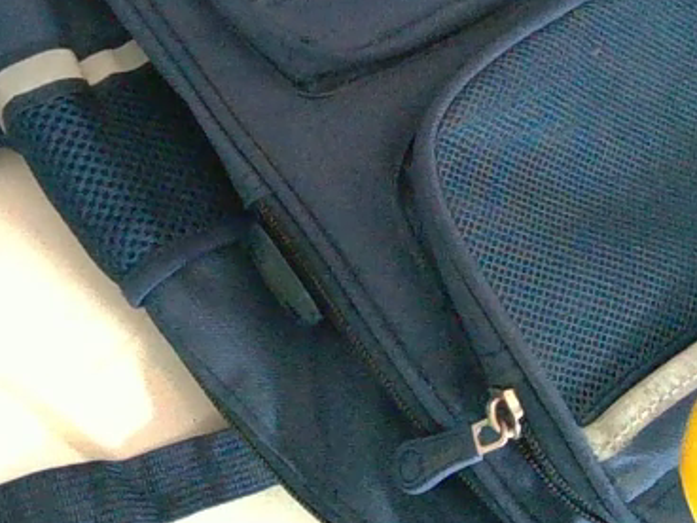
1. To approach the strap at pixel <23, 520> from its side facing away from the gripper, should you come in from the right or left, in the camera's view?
left
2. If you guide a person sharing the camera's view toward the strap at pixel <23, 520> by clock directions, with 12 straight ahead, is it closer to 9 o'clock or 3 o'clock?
9 o'clock
